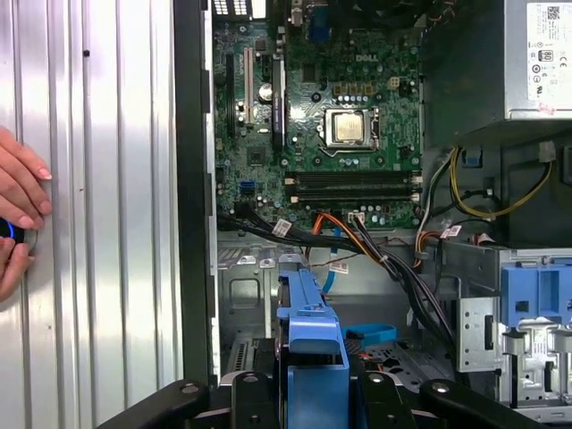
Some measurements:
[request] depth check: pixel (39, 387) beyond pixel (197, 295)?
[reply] yes
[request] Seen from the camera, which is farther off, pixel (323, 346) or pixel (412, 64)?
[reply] pixel (412, 64)
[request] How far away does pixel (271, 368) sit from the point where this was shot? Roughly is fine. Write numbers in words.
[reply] twelve centimetres
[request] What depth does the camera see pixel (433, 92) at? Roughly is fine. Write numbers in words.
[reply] forty-one centimetres
